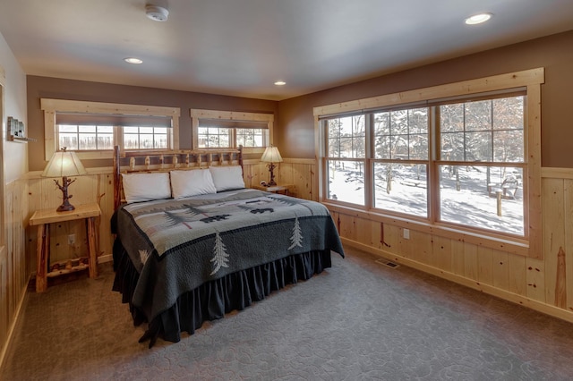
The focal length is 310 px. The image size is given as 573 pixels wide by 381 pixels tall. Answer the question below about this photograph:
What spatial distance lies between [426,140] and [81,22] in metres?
3.32

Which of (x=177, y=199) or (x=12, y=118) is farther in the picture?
(x=177, y=199)

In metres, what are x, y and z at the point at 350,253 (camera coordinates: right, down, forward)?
(0.84, 0.83, 4.09)

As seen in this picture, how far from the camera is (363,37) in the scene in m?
2.54

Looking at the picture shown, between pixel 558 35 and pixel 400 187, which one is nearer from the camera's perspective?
pixel 558 35

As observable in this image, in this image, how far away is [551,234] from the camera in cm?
259

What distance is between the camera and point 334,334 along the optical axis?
2354 mm

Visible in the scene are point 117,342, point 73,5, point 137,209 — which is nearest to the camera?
point 73,5

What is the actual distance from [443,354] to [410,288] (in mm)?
1006

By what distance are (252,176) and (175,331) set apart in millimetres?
3320

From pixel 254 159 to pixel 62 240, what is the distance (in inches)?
115

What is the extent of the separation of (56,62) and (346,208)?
3.70 metres

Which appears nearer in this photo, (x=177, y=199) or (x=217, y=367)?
(x=217, y=367)

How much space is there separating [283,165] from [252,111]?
1.07 meters

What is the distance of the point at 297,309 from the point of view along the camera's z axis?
2.72m

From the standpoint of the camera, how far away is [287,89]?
182 inches

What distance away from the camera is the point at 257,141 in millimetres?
5453

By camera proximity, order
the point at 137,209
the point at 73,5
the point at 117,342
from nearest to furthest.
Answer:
the point at 73,5 → the point at 117,342 → the point at 137,209

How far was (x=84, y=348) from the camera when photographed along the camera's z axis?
2.21 m

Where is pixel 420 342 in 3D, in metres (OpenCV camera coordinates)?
(0.96, 1.09, 2.23)

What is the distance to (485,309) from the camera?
2.68m

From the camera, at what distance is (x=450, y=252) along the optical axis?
3.27m

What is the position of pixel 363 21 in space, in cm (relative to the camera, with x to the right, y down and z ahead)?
(55, -121, 223)
